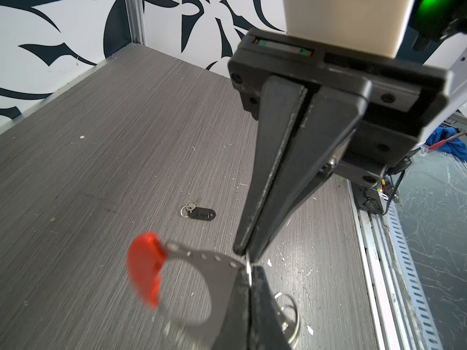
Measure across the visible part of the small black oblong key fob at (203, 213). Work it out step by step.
True size ≈ 5.0 cm
Edges: (188, 211), (215, 215)
Size in pixels = √((215 − 188)² + (215 − 211)²) = 27 px
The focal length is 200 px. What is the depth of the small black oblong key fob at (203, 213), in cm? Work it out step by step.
Distance = focal length × true size ÷ size in pixels = 200 × 5.0 ÷ 27 = 37.0 cm
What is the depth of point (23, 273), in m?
0.250
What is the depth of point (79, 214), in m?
0.306
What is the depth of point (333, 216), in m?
0.444
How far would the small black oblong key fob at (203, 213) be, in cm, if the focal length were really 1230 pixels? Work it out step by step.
Distance = focal length × true size ÷ size in pixels = 1230 × 5.0 ÷ 27 = 227.8 cm
